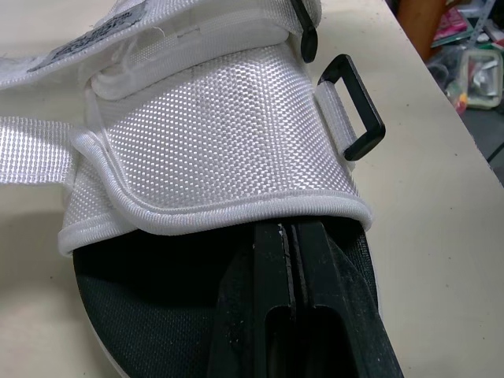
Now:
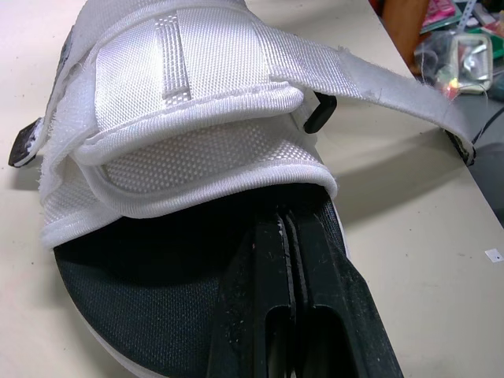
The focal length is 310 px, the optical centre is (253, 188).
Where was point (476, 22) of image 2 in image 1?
[486, 38]
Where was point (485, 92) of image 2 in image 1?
[494, 108]
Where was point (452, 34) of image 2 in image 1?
[463, 49]
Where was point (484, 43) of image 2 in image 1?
[495, 59]
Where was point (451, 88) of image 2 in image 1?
[461, 103]
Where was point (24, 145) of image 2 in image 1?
moved
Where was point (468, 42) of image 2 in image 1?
[479, 57]
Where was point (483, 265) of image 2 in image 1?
out of view
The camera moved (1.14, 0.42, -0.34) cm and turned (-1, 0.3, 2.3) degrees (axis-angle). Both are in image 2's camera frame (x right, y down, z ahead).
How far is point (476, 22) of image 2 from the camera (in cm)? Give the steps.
Match in image 1: (486, 38)
Lens distortion: small
Corrected for the turn = (486, 38) rotated by (1, -0.3, -2.3) degrees = (479, 23)
Disparity in x = 479 - 476 = 3 px, too small to triangulate
Estimated depth ≈ 105.4 cm
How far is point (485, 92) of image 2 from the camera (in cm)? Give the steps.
Match in image 1: (494, 108)
Lens distortion: small
Corrected for the turn = (494, 108) rotated by (1, -0.3, -2.3) degrees = (489, 93)
Disparity in x = 489 - 485 = 4 px, too small to triangulate
Estimated depth ≈ 101.3 cm
